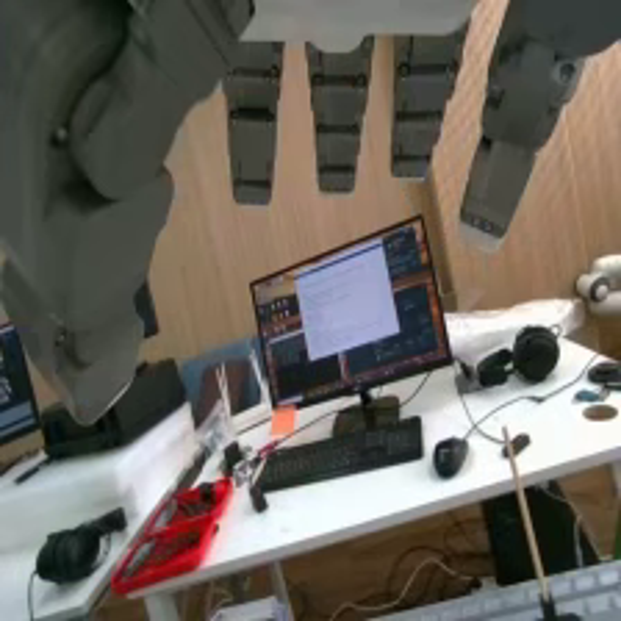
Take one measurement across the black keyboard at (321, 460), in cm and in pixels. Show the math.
True size ≈ 40.9 cm
Edges: (262, 475), (419, 437)
Size in the image = √((419 − 262)² + (475 − 437)²) = 162 px
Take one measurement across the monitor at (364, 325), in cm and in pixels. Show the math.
True size ≈ 53.7 cm
Edges: (261, 346), (443, 310)
Size in the image = √((443 − 261)² + (346 − 310)²) = 186 px
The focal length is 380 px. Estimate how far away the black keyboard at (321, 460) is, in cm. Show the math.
Depth = focal length × true size / size in the image = 380 × 40.9 / 162 = 95.9 cm
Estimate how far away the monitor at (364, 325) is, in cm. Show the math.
Depth = focal length × true size / size in the image = 380 × 53.7 / 186 = 109.7 cm
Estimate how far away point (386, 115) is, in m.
2.526
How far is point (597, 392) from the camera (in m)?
0.838
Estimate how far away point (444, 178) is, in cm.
234.9
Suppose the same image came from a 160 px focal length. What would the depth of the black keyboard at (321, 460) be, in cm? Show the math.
Depth = focal length × true size / size in the image = 160 × 40.9 / 162 = 40.4 cm
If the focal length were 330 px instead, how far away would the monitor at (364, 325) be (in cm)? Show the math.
Depth = focal length × true size / size in the image = 330 × 53.7 / 186 = 95.3 cm
